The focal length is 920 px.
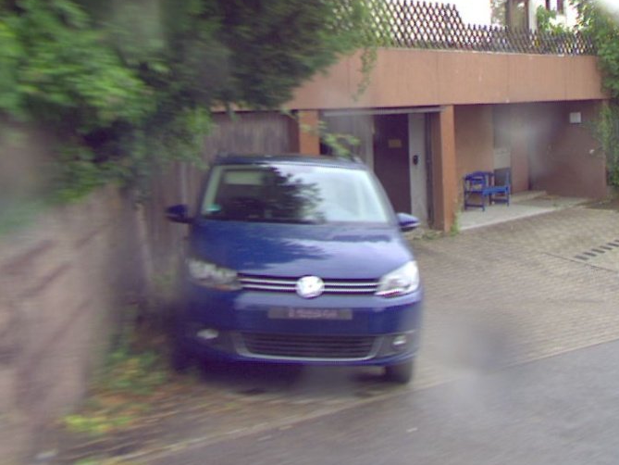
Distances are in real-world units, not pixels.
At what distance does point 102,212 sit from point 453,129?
13.4 m

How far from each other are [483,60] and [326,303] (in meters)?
12.0

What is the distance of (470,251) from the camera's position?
585 inches

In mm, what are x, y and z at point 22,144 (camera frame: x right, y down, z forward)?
(-1630, -484, 5116)

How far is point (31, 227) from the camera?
5202mm

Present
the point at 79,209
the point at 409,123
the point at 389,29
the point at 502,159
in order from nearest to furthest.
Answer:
the point at 79,209 → the point at 389,29 → the point at 409,123 → the point at 502,159

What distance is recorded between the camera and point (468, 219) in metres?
18.0

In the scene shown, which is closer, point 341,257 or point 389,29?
point 341,257

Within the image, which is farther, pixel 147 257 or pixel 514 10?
pixel 514 10

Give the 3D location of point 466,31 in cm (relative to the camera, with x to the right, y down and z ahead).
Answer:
(285, -352, 1680)

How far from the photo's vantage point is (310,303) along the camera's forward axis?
5.92 m

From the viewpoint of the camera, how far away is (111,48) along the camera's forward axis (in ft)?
16.3

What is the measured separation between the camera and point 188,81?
6.95 meters

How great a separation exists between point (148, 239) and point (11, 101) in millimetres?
5567

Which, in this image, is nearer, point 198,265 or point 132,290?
point 198,265

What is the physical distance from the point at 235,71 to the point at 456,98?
994cm

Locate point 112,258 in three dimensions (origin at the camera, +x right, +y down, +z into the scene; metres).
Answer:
(-1.62, 0.21, 7.48)

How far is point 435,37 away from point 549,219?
434 centimetres

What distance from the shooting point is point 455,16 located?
64.2 feet

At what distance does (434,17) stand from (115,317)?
1351 centimetres

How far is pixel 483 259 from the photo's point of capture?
1430cm

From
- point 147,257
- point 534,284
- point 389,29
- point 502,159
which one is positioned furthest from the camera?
point 502,159

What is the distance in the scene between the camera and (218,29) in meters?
7.40
